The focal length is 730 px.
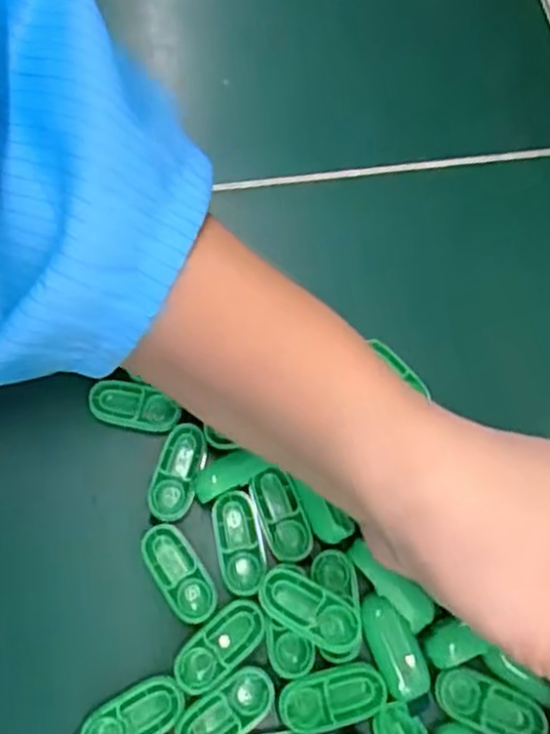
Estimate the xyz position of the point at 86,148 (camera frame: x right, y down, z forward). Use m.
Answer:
(-0.056, -0.065, 0.207)

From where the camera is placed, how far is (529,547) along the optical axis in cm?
17.9

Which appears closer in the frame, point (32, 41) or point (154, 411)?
point (32, 41)

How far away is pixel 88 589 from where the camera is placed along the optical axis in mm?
272

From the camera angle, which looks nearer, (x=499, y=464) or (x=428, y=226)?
(x=499, y=464)

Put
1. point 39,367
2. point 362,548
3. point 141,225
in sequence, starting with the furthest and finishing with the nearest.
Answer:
point 362,548 → point 39,367 → point 141,225

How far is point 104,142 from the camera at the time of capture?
207 mm

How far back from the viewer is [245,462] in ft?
0.855

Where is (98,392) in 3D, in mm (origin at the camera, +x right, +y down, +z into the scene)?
(-67, 8, 274)

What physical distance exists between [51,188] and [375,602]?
0.172m

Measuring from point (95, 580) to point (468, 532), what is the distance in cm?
14.8

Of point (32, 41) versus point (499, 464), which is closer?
point (499, 464)

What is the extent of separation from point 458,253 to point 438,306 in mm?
35

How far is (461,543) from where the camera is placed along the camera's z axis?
182 millimetres

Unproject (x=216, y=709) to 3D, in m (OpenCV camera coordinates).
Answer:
(-0.020, 0.108, 0.253)

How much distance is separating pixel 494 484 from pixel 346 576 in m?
0.091

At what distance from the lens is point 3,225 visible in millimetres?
226

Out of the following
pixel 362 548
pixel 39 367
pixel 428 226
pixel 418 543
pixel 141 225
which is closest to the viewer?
pixel 418 543

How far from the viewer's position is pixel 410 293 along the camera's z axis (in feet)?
1.262

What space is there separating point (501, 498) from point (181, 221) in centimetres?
11.5

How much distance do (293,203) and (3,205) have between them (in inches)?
5.63

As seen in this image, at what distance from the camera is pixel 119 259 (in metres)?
0.207

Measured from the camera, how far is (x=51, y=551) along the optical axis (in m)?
0.274
